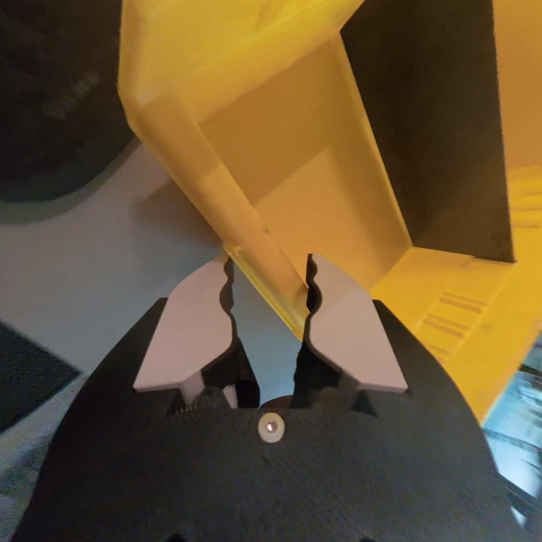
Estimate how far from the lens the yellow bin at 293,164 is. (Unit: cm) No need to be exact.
16 cm
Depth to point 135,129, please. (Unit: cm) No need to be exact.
8 cm
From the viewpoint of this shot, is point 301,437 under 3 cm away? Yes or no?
no
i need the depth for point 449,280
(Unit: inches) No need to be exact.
7 in
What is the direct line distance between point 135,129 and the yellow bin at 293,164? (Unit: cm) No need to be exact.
10 cm
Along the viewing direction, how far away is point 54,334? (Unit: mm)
114 mm
